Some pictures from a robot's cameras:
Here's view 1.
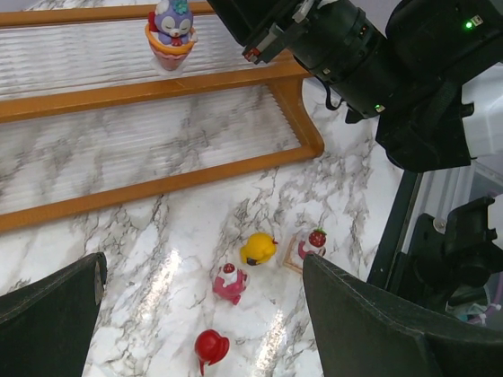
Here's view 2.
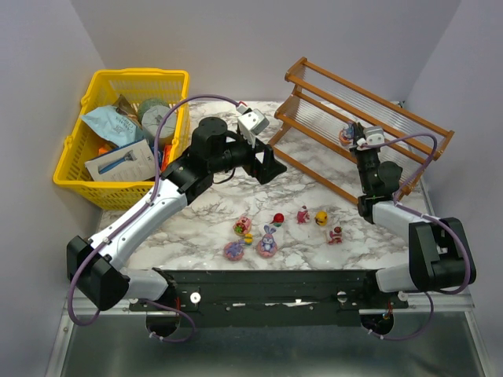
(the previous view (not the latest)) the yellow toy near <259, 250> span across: 3.6 centimeters
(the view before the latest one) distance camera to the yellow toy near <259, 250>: 43.7 centimeters
